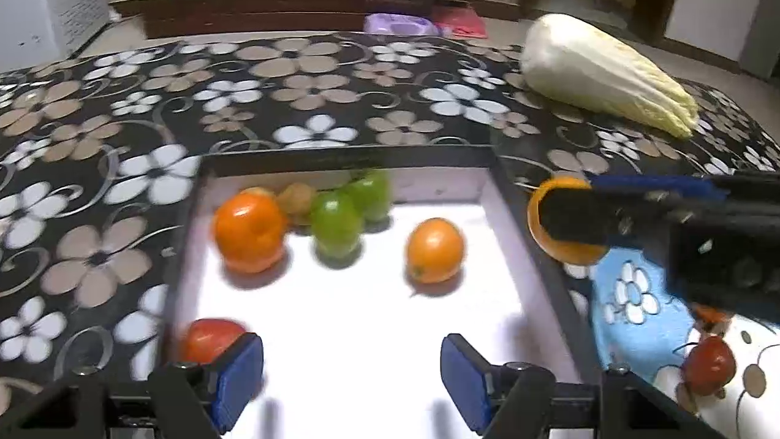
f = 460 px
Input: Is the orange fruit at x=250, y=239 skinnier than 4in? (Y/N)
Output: Y
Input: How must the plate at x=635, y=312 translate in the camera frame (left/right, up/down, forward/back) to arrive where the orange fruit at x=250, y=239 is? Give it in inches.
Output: Left: 8.3in; up: 1.6in; back: 0.2in
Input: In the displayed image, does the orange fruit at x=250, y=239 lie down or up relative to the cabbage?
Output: Down
